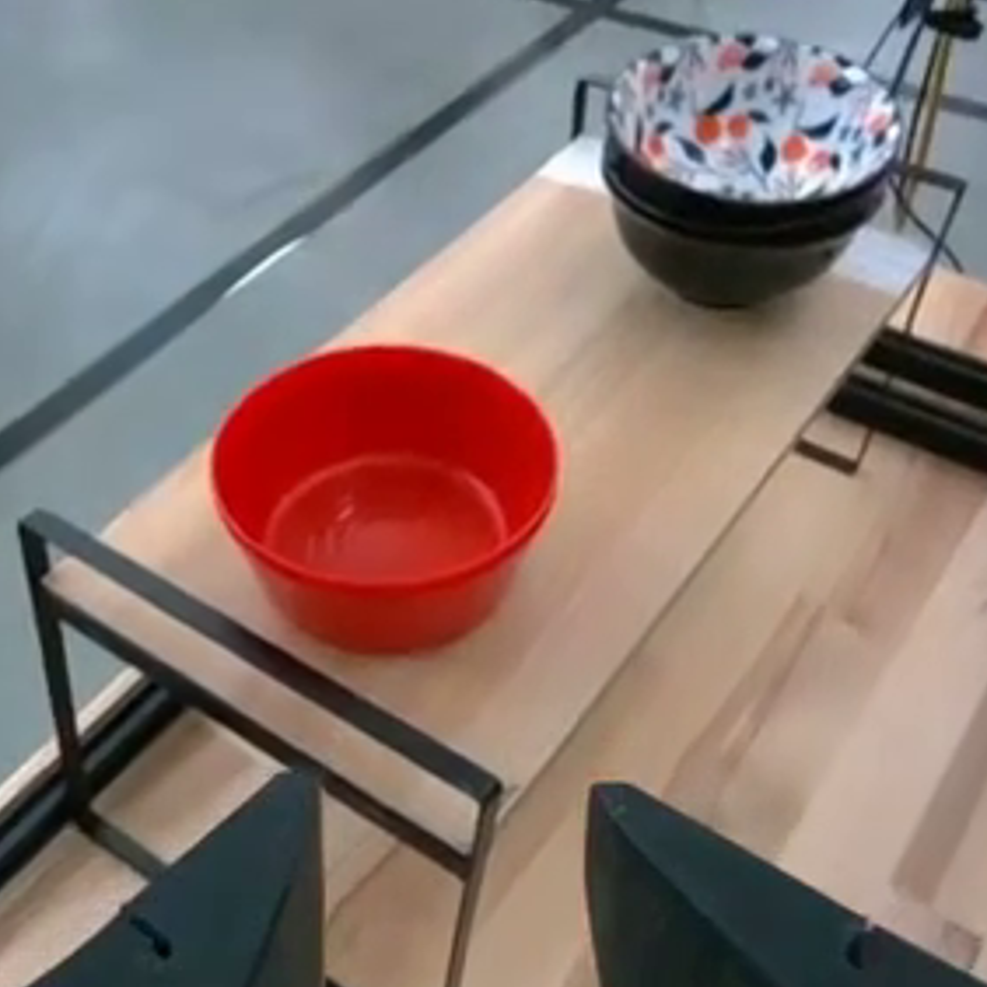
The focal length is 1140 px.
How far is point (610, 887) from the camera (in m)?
0.096
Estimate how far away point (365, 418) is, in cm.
43.2
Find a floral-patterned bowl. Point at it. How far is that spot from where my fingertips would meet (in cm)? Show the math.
Where the fingertips would meet: at (468, 829), depth: about 11.0 cm
Floral-patterned bowl: at (754, 117), depth: about 48.9 cm
Ahead = object depth - fingertip depth = 48.9 - 11.0 = 37.9 cm
Right of the fingertips: about 16.0 cm
Down from the fingertips: about -24.2 cm
Straight-line distance = sqrt(ahead^2 + right^2 + down^2) = sqrt(37.9^2 + 16.0^2 + (-24.2)^2) = 47.7 cm
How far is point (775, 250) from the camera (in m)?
0.460
